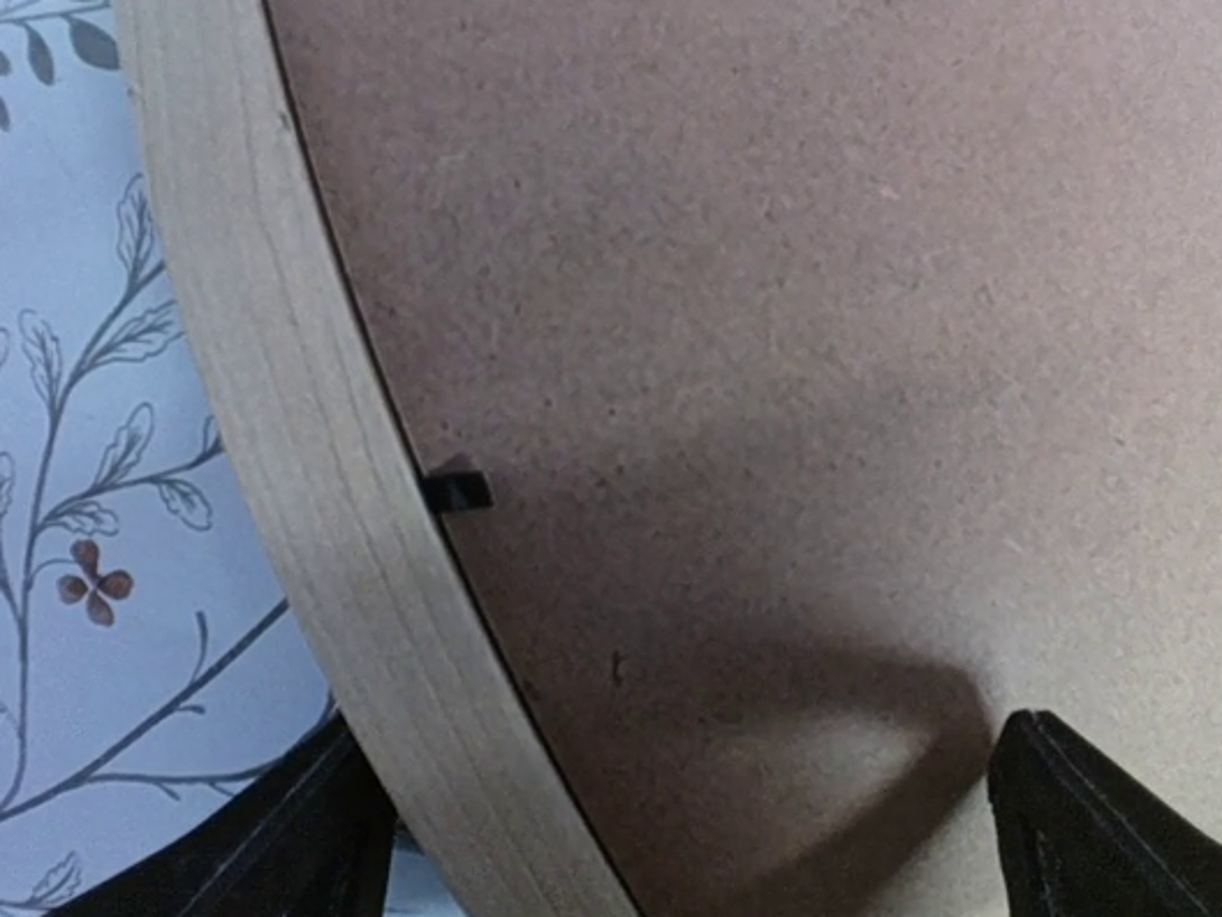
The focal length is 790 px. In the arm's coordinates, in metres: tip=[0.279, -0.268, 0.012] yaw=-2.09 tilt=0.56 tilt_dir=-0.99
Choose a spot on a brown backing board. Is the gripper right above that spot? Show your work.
Brown backing board: at (896, 235)
Going straight down, the gripper lands at: (694, 763)
Gap right in the picture ≈ 0.028 m
Gap up in the picture ≈ 0.070 m
Picture right, in the arm's axes = (cos(yaw), sin(yaw)) = (cos(-2.09), sin(-2.09)) = (-0.496, -0.868)
Picture up, in the arm's axes = (-sin(yaw), cos(yaw)) = (0.868, -0.496)
Move = gap right * picture right + gap up * picture up = 0.028 * (-0.496, -0.868) + 0.070 * (0.868, -0.496) = (0.047, -0.059) m
Goal = tip + move = (0.279, -0.268) + (0.047, -0.059) = (0.326, -0.327) m
Length of the move = sqrt(0.047^2 + (-0.059)^2) = 0.075 m
Lined up (within 0.02 m)? 0.075 >= 0.02, so no
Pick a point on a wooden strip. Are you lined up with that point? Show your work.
Wooden strip: at (378, 593)
Going straight down, the gripper lands at: (694, 763)
Gap right in the picture ≈ -0.037 m
Gap up in the picture ≈ 0.028 m
Picture right, in the arm's axes = (cos(yaw), sin(yaw)) = (cos(-2.09), sin(-2.09)) = (-0.496, -0.868)
Picture up, in the arm's axes = (-sin(yaw), cos(yaw)) = (0.868, -0.496)
Move = gap right * picture right + gap up * picture up = -0.037 * (-0.496, -0.868) + 0.028 * (0.868, -0.496) = (0.043, 0.018) m
Goal = tip + move = (0.279, -0.268) + (0.043, 0.018) = (0.322, -0.250) m
Length of the move = sqrt(0.043^2 + 0.018^2) = 0.047 m
Lined up (within 0.02 m)? 0.047 >= 0.02, so no
